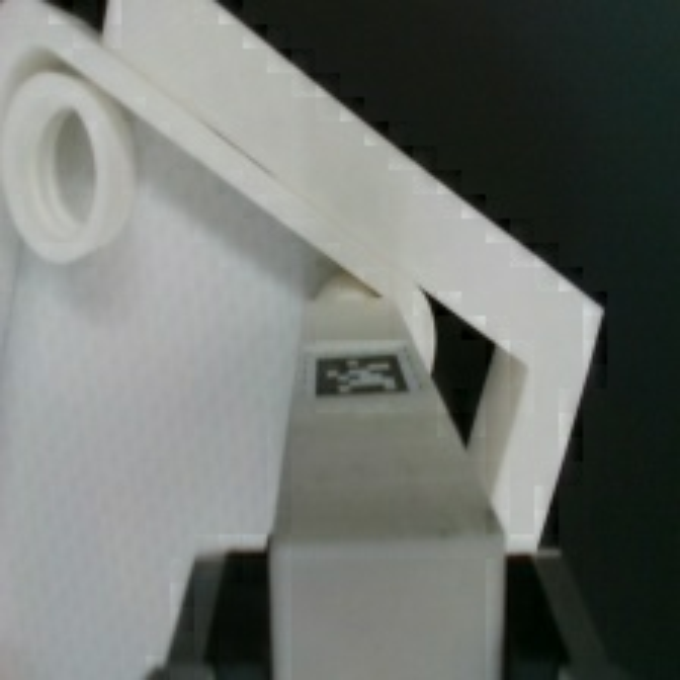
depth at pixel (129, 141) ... 170 mm
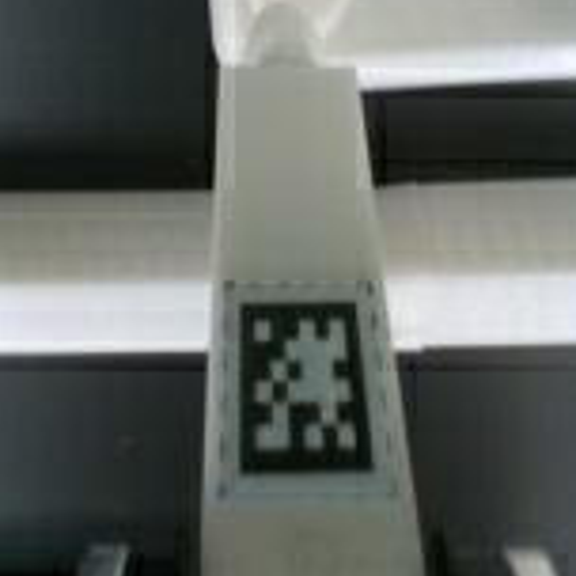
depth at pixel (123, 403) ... 280 mm
